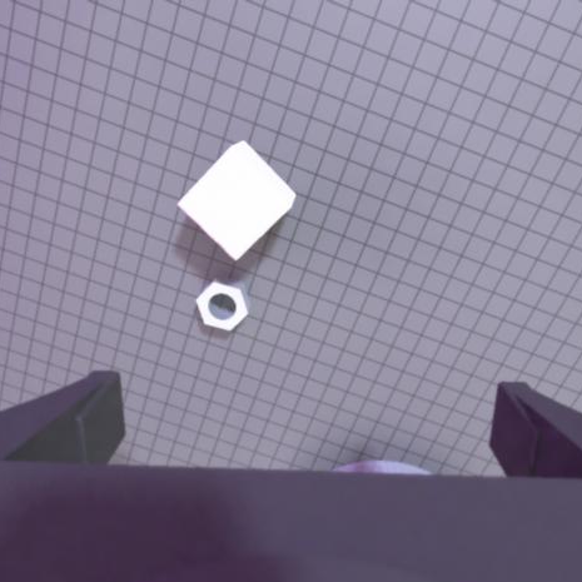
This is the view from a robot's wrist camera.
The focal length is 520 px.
how much do we shift the wrist sideways to center the fingers on the nut
A. left 4 centimeters
B. right 4 centimeters
Answer: A
Quick one: lateral offset from the jaws to the spot at pixel column 546, row 103?
A. left 9 centimeters
B. right 9 centimeters
Answer: B
How far must the jaws travel forward to reach the level of the nut?
A. 5 centimeters
B. 9 centimeters
C. 15 centimeters
Answer: B
How far left/right, up/down and in/out from the fingertips is the block?
A. right 3 centimeters / up 5 centimeters / forward 6 centimeters
B. left 3 centimeters / up 5 centimeters / forward 6 centimeters
C. right 3 centimeters / down 5 centimeters / forward 6 centimeters
D. left 3 centimeters / down 5 centimeters / forward 6 centimeters
Answer: B
How far in the gripper's pointing direction does the spot at pixel column 546, row 103 lie beyond the fingertips?
A. 14 centimeters
B. 8 centimeters
Answer: B
